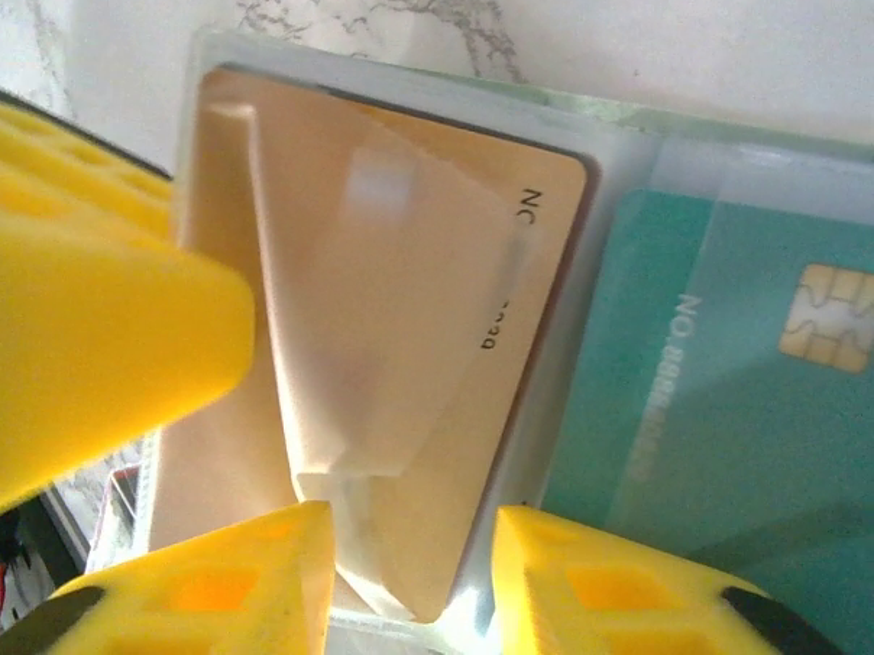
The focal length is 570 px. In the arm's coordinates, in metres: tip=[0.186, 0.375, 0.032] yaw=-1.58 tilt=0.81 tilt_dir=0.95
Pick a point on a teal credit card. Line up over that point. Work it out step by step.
Teal credit card: at (715, 444)
Spot straight below the gripper: (420, 529)
Gap right in the picture ≈ 0.043 m
Gap up in the picture ≈ 0.019 m
Picture right, in the arm's axes = (cos(yaw), sin(yaw)) = (cos(-1.58), sin(-1.58)) = (-0.009, -1.000)
Picture up, in the arm's axes = (-sin(yaw), cos(yaw)) = (1.000, -0.009)
Move = gap right × picture right + gap up × picture up = 0.043 × (-0.009, -1.000) + 0.019 × (1.000, -0.009) = (0.019, -0.043) m
Goal = tip + move = (0.186, 0.375) + (0.019, -0.043) = (0.205, 0.332) m
Length of the move = √(0.019² + (-0.043)²) = 0.047 m
Lined up already (within 0.02 m)? 0.047 ≥ 0.02, so no
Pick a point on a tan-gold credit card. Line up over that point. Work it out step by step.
Tan-gold credit card: at (408, 249)
Spot straight below the gripper: (420, 529)
Gap right in the picture ≈ 0.007 m, ignoring height (the point only appears left of the landing spot because of the viewpoint)
Gap up in the picture ≈ 0.046 m
Picture right, in the arm's axes = (cos(yaw), sin(yaw)) = (cos(-1.58), sin(-1.58)) = (-0.009, -1.000)
Picture up, in the arm's axes = (-sin(yaw), cos(yaw)) = (1.000, -0.009)
Move = gap right × picture right + gap up × picture up = 0.007 × (-0.009, -1.000) + 0.046 × (1.000, -0.009) = (0.046, -0.007) m
Goal = tip + move = (0.186, 0.375) + (0.046, -0.007) = (0.232, 0.368) m
Length of the move = √(0.046² + (-0.007)²) = 0.047 m
Lined up already (within 0.02 m)? 0.047 ≥ 0.02, so no
